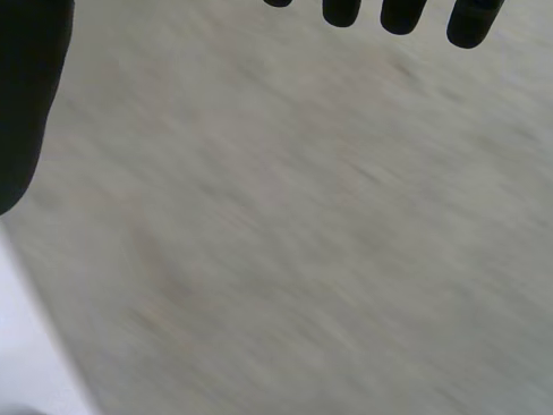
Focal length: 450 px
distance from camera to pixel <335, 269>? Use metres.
roughly 0.570 m

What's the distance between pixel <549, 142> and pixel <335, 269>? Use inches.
roughly 12.6 in

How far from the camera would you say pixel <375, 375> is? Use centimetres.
roughly 56.0 cm

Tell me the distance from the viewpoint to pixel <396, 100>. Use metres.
roughly 0.584 m

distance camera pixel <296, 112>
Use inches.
roughly 23.0 in

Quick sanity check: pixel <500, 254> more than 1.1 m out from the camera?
no

